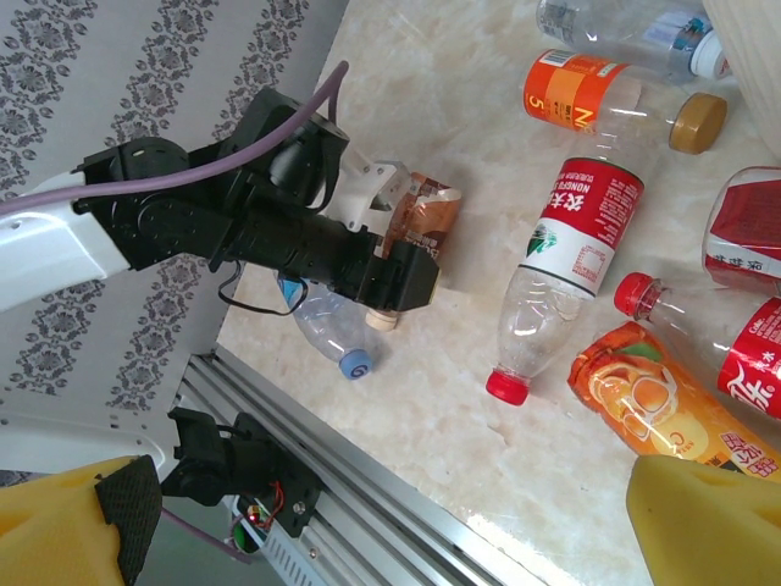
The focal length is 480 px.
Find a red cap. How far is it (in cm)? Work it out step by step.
Position in the image: (505, 387)
Edges: (487, 381), (527, 395)
Apparent span = √((527 − 487)² + (395 − 381)²) = 42 px
Physical span ≈ 3.2 cm
Depth = focal length × physical span / apparent span = 480 × 3.2 / 42 = 36.6 cm
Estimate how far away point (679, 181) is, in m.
0.36
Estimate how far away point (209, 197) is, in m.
0.31
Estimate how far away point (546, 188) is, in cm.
44.1
